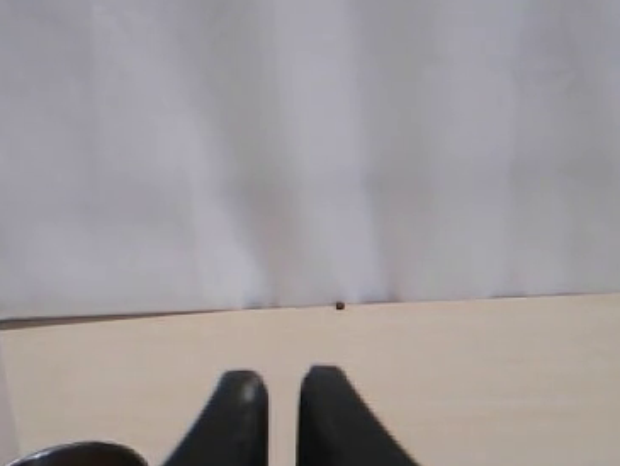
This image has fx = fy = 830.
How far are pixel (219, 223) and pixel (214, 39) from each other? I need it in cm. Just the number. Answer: 15.1
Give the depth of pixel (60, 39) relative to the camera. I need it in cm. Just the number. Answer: 63.0
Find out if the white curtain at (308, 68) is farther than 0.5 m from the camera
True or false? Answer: true
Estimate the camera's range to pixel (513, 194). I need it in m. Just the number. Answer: 0.686
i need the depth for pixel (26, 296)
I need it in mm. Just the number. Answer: 718
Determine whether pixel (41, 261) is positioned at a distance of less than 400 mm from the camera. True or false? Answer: false
